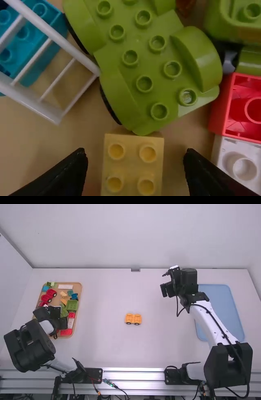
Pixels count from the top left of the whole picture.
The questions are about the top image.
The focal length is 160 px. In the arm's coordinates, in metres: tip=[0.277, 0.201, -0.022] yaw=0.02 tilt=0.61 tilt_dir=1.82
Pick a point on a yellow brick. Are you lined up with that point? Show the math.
Yellow brick: pixel (133, 162)
Going straight down, the gripper lands at: (134, 157)
Offset right in the image ≈ 0.001 m
Offset up in the image ≈ -0.001 m
Image right, in the arm's axes = (cos(yaw), sin(yaw)) = (cos(0.02), sin(0.02)) = (1.000, 0.020)
Image up, in the arm's axes = (-sin(yaw), cos(yaw)) = (-0.020, 1.000)
Move = offset right × image right + offset up × image up = 0.001 × (1.000, 0.020) + (-0.001) × (-0.020, 1.000) = (0.001, -0.001) m
New position = tip + move = (0.277, 0.201) + (0.001, -0.001) = (0.278, 0.200) m
Length of the move = √(0.001² + (-0.001)²) = 0.001 m
Lined up (within 0.02 m)? 0.001 < 0.02, so yes
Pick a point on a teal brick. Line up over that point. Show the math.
Teal brick: pixel (52, 20)
Going straight down, the gripper lands at: (134, 157)
Offset right in the image ≈ -0.048 m
Offset up in the image ≈ 0.083 m
Image right, in the arm's axes = (cos(yaw), sin(yaw)) = (cos(0.02), sin(0.02)) = (1.000, 0.020)
Image up, in the arm's axes = (-sin(yaw), cos(yaw)) = (-0.020, 1.000)
Move = offset right × image right + offset up × image up = -0.048 × (1.000, 0.020) + 0.083 × (-0.020, 1.000) = (-0.050, 0.082) m
New position = tip + move = (0.277, 0.201) + (-0.050, 0.082) = (0.227, 0.283) m
Length of the move = √((-0.050)² + 0.082²) = 0.096 m
Lined up already (within 0.02 m)? 0.096 ≥ 0.02, so no
